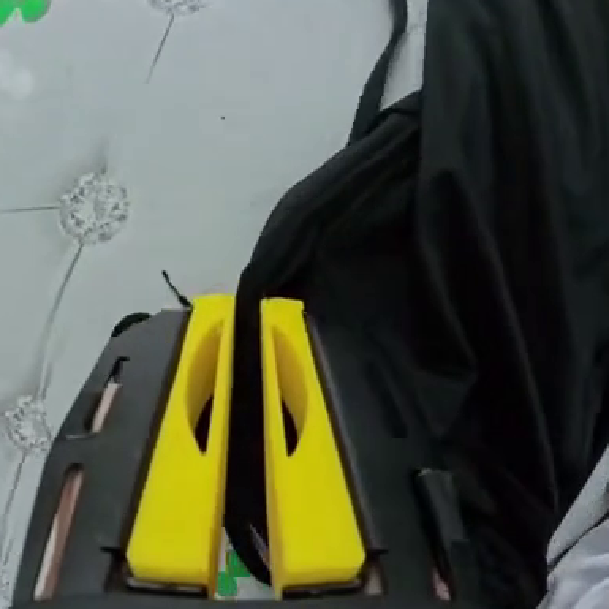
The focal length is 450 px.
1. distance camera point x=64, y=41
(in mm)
192 millimetres
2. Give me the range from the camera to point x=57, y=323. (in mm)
207 millimetres
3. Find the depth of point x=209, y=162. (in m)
0.209 metres
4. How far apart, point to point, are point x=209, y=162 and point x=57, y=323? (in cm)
11.4 centimetres
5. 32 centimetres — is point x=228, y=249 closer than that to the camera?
Yep
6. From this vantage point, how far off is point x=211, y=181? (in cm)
21.1 centimetres
